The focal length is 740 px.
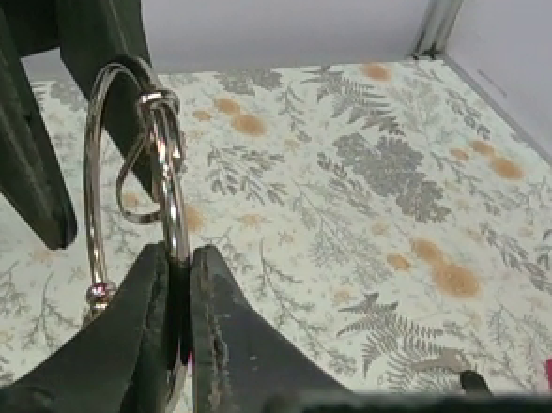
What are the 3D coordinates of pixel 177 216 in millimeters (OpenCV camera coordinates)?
(-20, 2, 145)

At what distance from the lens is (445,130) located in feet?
3.013

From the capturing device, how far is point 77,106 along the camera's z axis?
0.790 metres

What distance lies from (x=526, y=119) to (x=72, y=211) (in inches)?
35.23

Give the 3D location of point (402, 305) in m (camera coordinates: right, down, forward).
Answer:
(0.111, 0.088, 0.682)

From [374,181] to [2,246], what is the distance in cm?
39.6

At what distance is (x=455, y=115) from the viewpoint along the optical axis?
950mm

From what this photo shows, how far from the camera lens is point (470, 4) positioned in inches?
40.80

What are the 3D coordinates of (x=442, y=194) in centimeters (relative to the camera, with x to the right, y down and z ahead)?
(17.7, -1.4, 82.0)

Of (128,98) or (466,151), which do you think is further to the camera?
(466,151)

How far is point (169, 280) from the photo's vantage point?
0.407 ft

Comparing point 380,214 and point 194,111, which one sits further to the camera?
point 194,111

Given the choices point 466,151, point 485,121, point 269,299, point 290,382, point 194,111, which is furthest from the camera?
point 485,121

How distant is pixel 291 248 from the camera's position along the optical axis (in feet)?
2.302

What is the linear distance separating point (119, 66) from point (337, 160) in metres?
0.658

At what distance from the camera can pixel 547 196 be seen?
863 mm

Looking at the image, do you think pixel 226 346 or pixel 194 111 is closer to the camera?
pixel 226 346

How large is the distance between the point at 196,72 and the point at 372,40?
0.883 ft

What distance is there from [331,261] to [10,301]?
29.3cm

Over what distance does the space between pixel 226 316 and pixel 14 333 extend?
0.502m

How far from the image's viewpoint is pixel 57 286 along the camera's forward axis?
602mm

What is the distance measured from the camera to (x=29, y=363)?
542 millimetres

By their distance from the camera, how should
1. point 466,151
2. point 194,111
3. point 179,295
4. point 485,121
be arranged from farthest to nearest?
point 485,121, point 466,151, point 194,111, point 179,295
